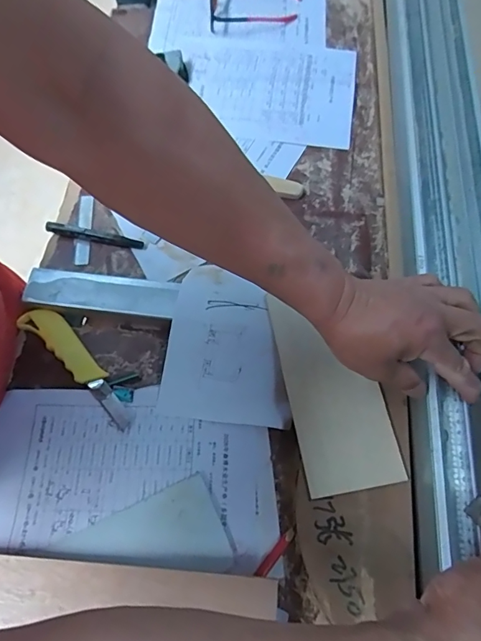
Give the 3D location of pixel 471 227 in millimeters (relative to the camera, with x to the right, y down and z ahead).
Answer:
(254, -101, 490)

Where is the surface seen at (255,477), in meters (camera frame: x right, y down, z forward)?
(0.016, 0.170, 0.482)

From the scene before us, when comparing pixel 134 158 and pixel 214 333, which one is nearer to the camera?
pixel 134 158

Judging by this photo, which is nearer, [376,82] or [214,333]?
[214,333]

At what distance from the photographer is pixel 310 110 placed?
2.270ft

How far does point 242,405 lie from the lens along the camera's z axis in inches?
19.96

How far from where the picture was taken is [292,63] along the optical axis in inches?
28.86

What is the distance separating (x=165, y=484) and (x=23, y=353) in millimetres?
240

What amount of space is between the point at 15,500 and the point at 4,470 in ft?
0.119

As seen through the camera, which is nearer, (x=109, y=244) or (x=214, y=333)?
(x=214, y=333)

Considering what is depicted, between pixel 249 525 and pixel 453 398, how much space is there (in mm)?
240

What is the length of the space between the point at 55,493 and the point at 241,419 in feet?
0.701

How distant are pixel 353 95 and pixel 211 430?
21.46 inches

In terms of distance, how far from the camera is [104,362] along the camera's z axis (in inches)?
21.59

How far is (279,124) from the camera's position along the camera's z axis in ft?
2.260

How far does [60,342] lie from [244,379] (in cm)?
22.7

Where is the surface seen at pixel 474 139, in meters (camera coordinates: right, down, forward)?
(0.274, -0.211, 0.527)

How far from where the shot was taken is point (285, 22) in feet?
2.507

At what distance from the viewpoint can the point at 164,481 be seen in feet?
1.580

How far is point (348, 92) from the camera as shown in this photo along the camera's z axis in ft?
2.268

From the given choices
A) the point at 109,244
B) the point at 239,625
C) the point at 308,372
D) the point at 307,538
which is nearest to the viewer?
the point at 239,625

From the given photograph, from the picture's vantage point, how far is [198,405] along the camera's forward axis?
1.682 ft

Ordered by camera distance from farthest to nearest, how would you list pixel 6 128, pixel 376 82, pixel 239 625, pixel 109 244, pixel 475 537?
pixel 376 82 > pixel 109 244 > pixel 475 537 > pixel 6 128 > pixel 239 625
